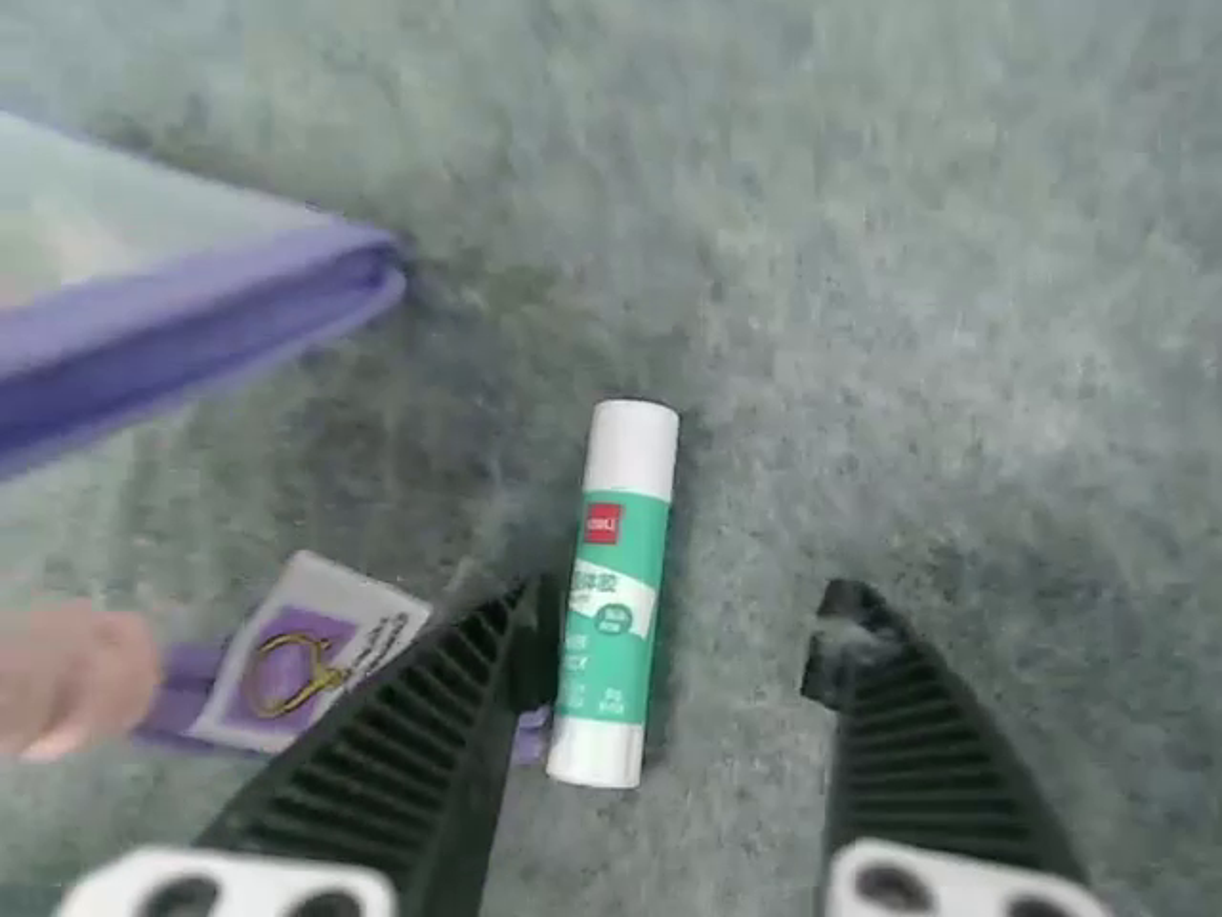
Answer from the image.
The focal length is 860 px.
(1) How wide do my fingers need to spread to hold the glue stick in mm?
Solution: 19 millimeters
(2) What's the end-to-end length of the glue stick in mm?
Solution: 81 millimeters
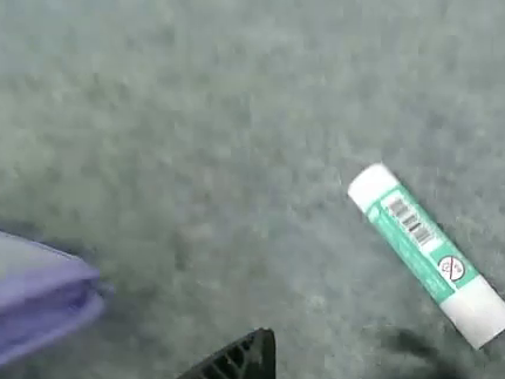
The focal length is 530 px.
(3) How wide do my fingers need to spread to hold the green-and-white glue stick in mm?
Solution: 19 millimeters
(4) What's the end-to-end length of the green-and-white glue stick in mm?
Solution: 84 millimeters
